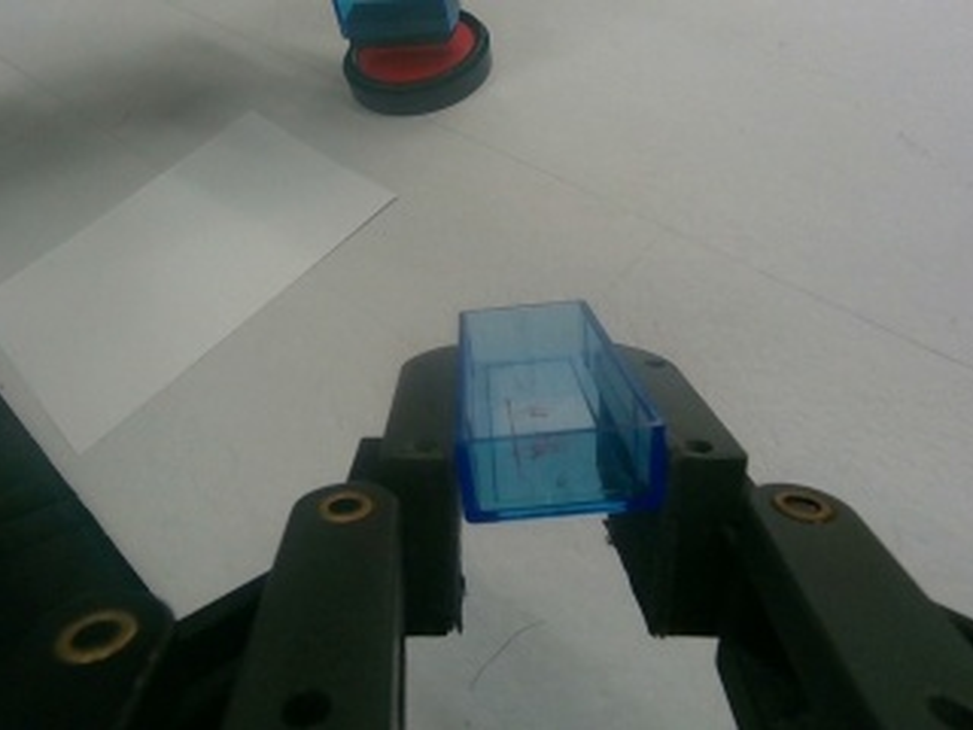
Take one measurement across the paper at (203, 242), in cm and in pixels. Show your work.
True size ≈ 14.5 cm
Endpoints: (26, 379), (317, 155)
Size in pixels = √((317 - 26)² + (379 - 155)²) = 367 px
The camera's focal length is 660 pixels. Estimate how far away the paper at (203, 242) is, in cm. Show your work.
Distance from the camera = focal length × true size / size in pixels = 660 × 14.5 / 367 = 26.1 cm
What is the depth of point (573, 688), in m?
0.159
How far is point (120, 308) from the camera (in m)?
0.256
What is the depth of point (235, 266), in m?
0.259
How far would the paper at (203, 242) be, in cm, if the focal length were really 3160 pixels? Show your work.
Distance from the camera = focal length × true size / size in pixels = 3160 × 14.5 / 367 = 124.9 cm
